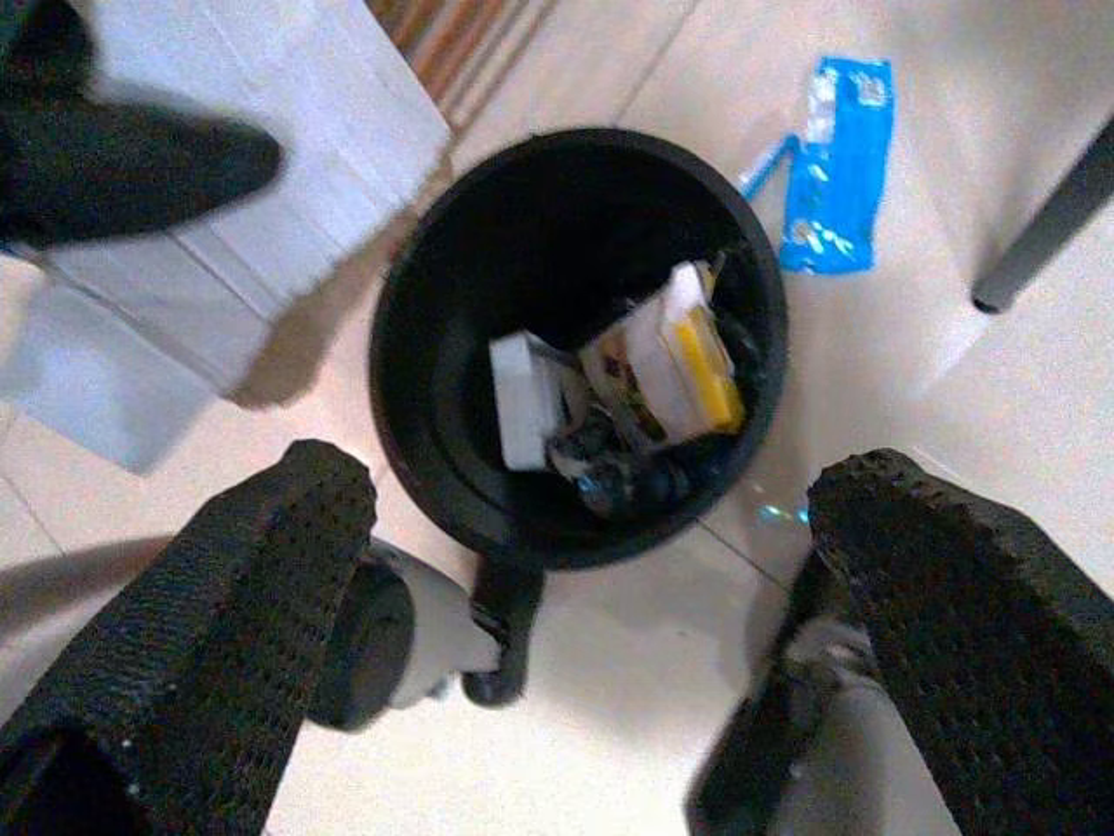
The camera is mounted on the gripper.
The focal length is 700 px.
Check whether the width of the blue plastic wrapper at pixel column 838, row 173 is under 10 centimeters. Return a boolean.
Answer: true
Distance of the blue plastic wrapper at pixel column 838, row 173 from the lens?
Answer: 56.4 centimeters
How long is the blue plastic wrapper at pixel column 838, row 173 at its longest point?
Answer: 17.7 centimeters
